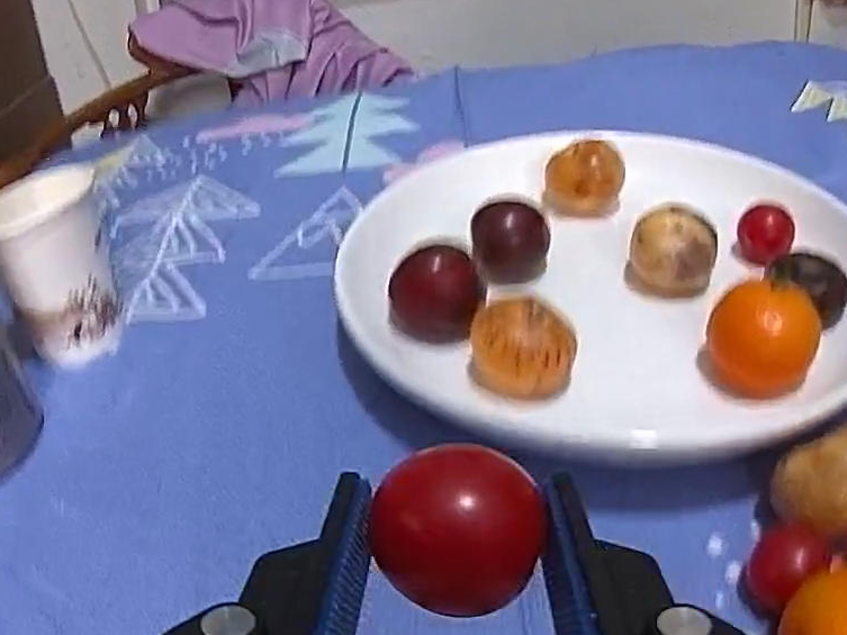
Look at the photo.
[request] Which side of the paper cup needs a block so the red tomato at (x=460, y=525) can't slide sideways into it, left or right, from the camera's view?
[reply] right
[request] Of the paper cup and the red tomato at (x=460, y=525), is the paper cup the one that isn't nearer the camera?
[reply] yes
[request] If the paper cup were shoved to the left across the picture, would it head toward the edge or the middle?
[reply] the edge
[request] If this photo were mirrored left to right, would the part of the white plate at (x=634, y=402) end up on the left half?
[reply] yes
